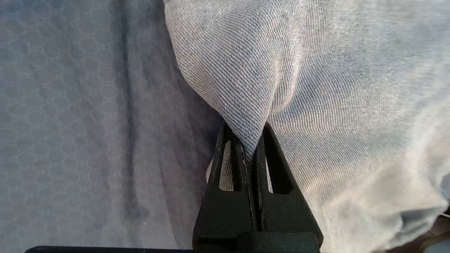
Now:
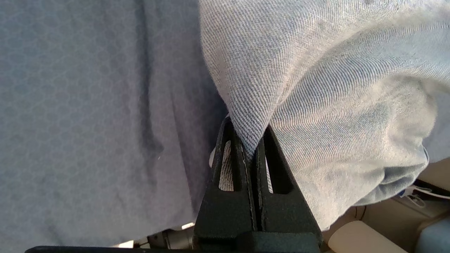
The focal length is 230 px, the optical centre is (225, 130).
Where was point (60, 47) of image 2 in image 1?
[26, 119]
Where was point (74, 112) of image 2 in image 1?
[43, 188]
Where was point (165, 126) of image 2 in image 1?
[151, 194]
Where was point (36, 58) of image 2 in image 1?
out of view
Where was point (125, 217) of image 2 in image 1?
out of view
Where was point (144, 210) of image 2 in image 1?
out of view
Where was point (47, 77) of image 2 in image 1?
[10, 153]
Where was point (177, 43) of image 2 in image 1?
[167, 106]
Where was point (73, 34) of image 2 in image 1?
[42, 105]
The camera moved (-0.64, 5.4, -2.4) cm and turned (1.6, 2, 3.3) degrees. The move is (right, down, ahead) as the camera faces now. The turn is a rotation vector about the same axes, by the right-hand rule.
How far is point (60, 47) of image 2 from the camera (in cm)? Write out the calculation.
Same point in image 1: (26, 119)
Lens distortion: small
Without the rotation = (26, 119) rotated by (-1.6, -2, -3.3) degrees = (11, 137)
Disparity in y = 137 - 47 = 90 px
Pixels from centre = 137 - 130 = 7 px
Depth = (focal length * move down - pixels from centre * move ahead) / disparity = (230 * 5.4 - 7 * (-2.4)) / 90 = (1242 - (-16.8)) / 90 = 1258.8 / 90 = 14.0 cm
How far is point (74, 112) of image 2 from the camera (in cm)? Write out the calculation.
Same point in image 1: (43, 188)
Lens distortion: small
Without the rotation = (43, 188) rotated by (-1.6, -2, -3.3) degrees = (32, 208)
Disparity in y = 208 - 112 = 96 px
Pixels from centre = 208 - 130 = 78 px
Depth = (focal length * move down - pixels from centre * move ahead) / disparity = (230 * 5.4 - 78 * (-2.4)) / 96 = (1242 - (-187.2)) / 96 = 1429.2 / 96 = 14.9 cm
